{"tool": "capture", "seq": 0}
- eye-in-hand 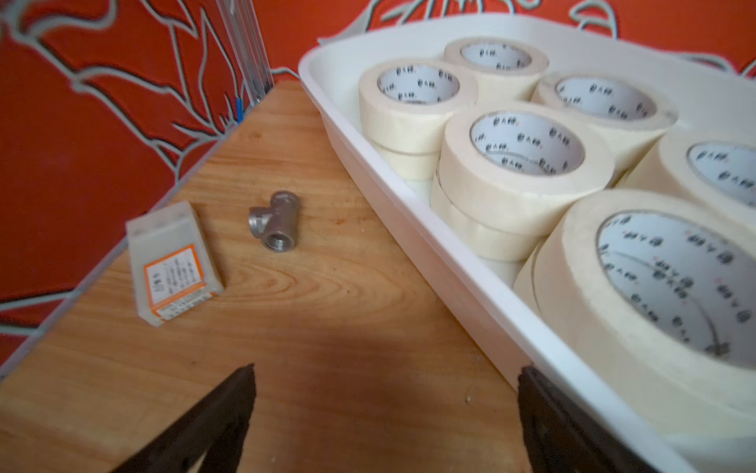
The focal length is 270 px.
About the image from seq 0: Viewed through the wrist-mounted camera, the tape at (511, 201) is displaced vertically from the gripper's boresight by 1 inch up.
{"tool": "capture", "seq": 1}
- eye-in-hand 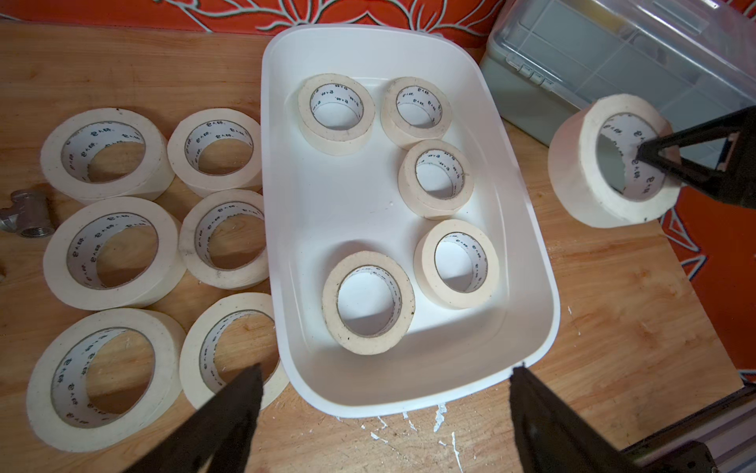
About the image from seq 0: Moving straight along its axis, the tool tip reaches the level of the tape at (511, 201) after 4 inches.
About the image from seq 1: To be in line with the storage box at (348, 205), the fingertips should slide 2 inches to the left.
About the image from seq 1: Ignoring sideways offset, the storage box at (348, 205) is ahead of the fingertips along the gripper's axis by 12 inches.
